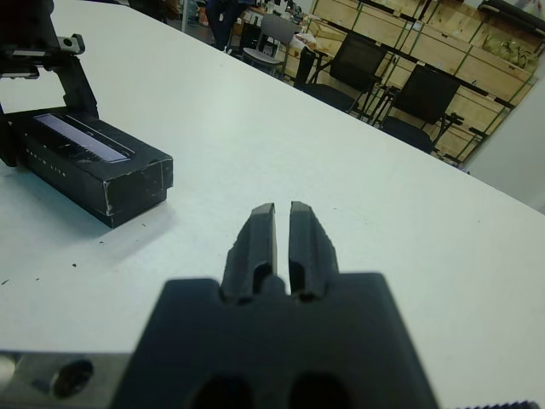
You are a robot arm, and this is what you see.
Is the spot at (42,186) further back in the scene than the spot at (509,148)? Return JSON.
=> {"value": false}
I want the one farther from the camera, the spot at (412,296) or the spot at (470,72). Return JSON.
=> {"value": "spot at (470,72)"}
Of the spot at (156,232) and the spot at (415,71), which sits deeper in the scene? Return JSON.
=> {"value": "spot at (415,71)"}
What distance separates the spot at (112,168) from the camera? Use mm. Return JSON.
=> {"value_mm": 163}
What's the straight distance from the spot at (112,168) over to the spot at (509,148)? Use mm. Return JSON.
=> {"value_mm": 3815}
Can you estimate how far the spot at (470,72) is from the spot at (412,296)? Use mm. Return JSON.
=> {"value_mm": 4030}
